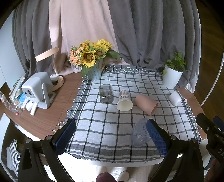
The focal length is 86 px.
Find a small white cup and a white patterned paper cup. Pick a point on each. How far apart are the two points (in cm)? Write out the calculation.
Small white cup: pixel (175, 98), depth: about 38.7 cm
White patterned paper cup: pixel (124, 101), depth: about 37.2 cm
Gap across the image: about 30.2 cm
Depth gap = 38.7 - 37.2 = 1.5 cm
Distance = sqrt(gap across the image^2 + depth gap^2) = sqrt(30.2^2 + 1.5^2) = 30.2 cm
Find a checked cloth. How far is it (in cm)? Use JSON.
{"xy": [97, 126], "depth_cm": 34.8}
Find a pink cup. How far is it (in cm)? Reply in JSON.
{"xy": [146, 103], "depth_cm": 36.0}
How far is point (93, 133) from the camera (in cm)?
32.4
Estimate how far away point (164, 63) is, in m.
0.619
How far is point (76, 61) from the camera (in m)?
0.398
